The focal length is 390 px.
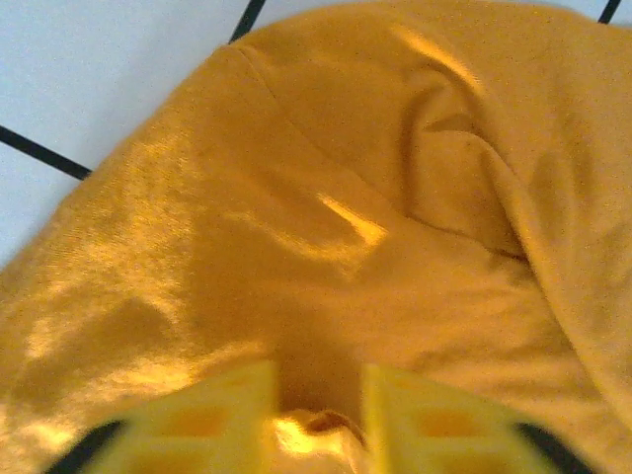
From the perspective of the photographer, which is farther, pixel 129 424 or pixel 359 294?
pixel 359 294

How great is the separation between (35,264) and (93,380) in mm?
37

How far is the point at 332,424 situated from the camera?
0.120 metres

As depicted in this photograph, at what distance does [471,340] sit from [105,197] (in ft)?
0.391

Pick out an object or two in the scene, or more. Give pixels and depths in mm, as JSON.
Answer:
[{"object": "mustard cloth", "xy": [313, 428], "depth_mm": 119}]

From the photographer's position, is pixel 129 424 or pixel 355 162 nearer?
pixel 129 424

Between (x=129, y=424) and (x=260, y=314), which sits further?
(x=260, y=314)

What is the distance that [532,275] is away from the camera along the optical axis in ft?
0.417

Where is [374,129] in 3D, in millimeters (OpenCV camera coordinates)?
(18, -33, 116)

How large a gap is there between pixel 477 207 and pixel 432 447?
0.084 meters

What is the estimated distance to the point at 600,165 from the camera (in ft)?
0.417

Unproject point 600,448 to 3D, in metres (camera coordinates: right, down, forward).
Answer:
(0.103, 0.075, 0.139)

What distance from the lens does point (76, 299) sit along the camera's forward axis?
0.353 feet

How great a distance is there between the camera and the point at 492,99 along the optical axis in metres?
0.117

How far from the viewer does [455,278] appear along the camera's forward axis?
124mm

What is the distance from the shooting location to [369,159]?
0.384 feet

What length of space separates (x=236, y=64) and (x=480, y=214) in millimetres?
86

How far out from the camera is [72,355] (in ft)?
0.348
